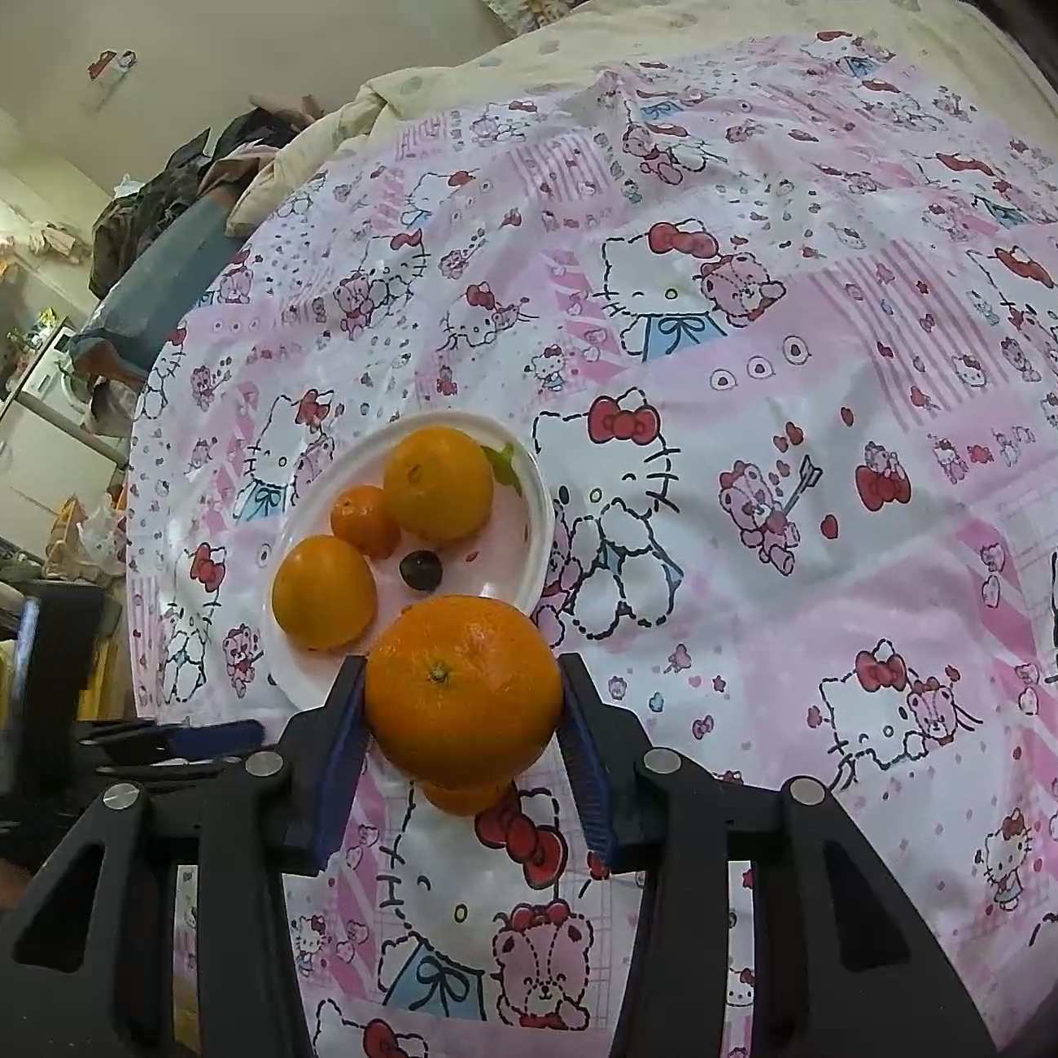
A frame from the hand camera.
With the gripper at the image centre, which of its sides is less likely to bump the tangerine near (321, 592), left or right?
(A) left
(B) right
-> (B) right
To get the orange near (462, 677) sharp after focusing on the tangerine near (321, 592), would the focus have to move closer in?
(A) yes
(B) no
-> (A) yes
Which of the orange near (462, 677) or the tangerine near (321, 592) could the wrist camera touch with a longer straight move?
(A) the orange
(B) the tangerine
-> (B) the tangerine
